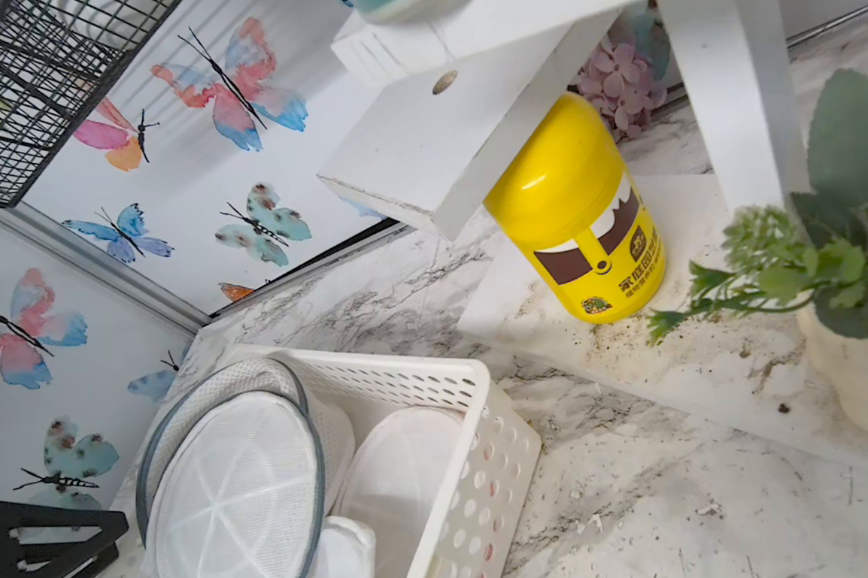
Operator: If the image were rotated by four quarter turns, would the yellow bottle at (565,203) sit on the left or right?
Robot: Right
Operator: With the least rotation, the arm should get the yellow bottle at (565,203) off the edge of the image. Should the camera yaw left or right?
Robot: Left
